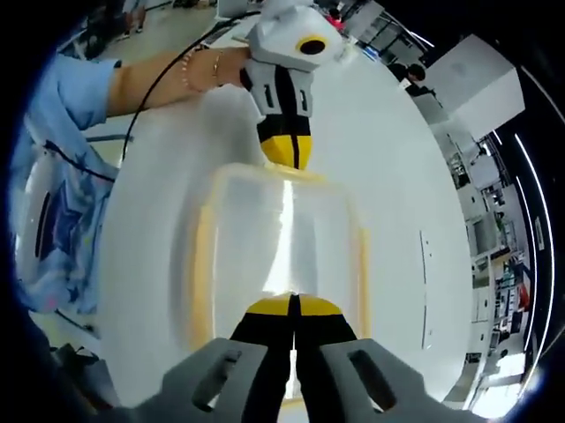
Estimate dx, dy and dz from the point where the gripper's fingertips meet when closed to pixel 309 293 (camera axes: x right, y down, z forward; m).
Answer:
(0.008, 0.042, 0.085)

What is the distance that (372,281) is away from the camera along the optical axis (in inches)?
10.24

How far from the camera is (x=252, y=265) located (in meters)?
0.196

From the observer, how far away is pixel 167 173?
184mm

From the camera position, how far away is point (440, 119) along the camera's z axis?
103.0 centimetres

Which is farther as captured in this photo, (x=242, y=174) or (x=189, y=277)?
(x=242, y=174)

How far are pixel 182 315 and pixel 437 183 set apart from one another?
80.4cm

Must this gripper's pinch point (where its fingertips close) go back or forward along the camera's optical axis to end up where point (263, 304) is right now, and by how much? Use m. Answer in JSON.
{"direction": "back", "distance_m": 0.036}

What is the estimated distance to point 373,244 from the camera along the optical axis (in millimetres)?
285

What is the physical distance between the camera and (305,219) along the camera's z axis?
0.800 feet

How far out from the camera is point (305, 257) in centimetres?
22.7

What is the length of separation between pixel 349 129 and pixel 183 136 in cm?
32.9

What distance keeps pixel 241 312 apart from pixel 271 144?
173mm

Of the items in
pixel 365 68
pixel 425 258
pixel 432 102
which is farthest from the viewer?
pixel 432 102

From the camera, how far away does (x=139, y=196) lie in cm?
16.1

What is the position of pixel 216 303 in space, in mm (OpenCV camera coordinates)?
(-80, 93, 166)

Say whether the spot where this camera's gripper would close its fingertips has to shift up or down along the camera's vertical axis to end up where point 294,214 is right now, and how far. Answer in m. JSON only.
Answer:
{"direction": "up", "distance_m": 0.055}

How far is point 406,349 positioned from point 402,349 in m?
0.020

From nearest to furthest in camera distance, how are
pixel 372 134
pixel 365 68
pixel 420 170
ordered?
pixel 372 134, pixel 420 170, pixel 365 68

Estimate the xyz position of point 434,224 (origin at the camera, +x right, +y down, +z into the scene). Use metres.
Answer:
(0.412, 0.029, 0.428)

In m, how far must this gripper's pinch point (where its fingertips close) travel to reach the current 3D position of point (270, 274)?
0.084

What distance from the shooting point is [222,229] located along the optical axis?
195 mm

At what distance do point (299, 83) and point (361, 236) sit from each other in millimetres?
232

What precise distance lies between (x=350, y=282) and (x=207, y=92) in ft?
1.256

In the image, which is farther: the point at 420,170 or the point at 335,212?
the point at 420,170

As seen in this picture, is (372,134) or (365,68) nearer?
(372,134)

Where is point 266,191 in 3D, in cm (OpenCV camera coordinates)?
(-3.4, -2.9, 23.3)
